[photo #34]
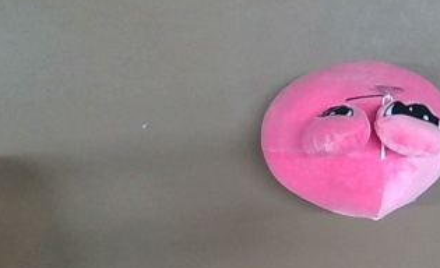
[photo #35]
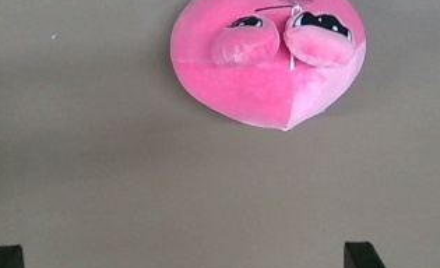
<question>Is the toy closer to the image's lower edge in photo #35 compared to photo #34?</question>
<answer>No.</answer>
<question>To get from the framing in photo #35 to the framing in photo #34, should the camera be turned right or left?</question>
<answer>Left.</answer>
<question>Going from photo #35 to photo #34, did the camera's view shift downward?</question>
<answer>No.</answer>
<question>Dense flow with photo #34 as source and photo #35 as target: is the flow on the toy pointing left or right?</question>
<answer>Left.</answer>
